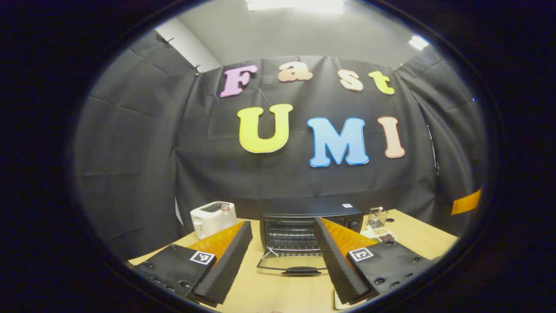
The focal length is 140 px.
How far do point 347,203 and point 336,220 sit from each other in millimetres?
127

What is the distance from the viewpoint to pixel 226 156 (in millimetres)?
807

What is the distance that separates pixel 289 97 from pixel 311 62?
0.455m

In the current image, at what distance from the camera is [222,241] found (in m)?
0.093

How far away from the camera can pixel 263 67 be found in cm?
88.2

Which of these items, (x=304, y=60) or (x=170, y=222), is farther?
(x=304, y=60)

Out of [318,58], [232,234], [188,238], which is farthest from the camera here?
[318,58]

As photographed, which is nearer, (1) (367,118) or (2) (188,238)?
(2) (188,238)

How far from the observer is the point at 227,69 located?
3.068 ft

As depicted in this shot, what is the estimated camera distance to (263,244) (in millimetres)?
426

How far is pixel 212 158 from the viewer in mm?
817

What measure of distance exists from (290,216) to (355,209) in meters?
0.222

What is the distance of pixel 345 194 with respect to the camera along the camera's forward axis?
689 mm

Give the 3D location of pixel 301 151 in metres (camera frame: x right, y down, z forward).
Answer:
(0.131, -0.050, 0.758)

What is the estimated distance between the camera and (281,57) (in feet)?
2.870

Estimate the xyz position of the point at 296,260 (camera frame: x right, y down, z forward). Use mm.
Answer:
(63, 403, 362)

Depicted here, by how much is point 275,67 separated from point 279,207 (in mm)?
1084

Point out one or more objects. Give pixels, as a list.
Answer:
- electric oven [310, 224]
- worktop [278, 291]
